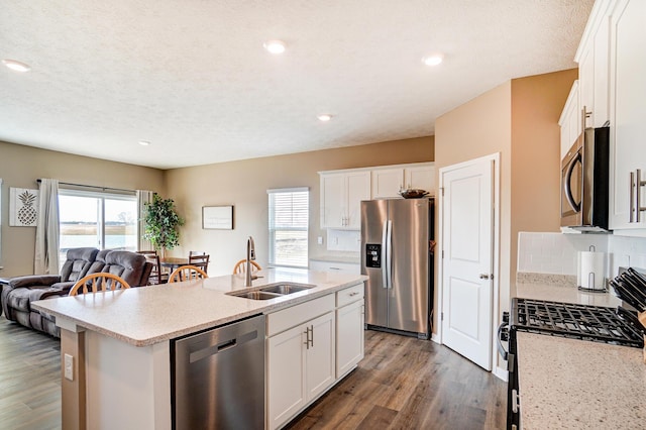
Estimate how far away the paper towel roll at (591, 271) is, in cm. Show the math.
Edges: (591, 251), (591, 290)
Real size ≈ 27.9 cm
Apparent size = 290 − 251 = 39 px
Focal length ≈ 340 px
Distance from the camera = focal length × real size ÷ apparent size = 340 × 27.9 ÷ 39 = 243.2 cm
